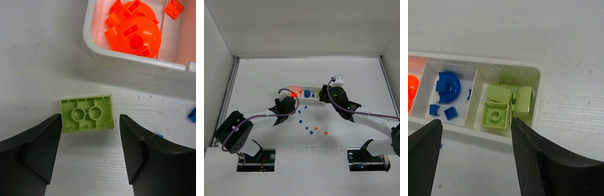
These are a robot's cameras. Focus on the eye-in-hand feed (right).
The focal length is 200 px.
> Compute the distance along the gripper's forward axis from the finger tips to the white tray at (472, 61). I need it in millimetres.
119 mm
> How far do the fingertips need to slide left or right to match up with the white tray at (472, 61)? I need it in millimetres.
left by 7 mm
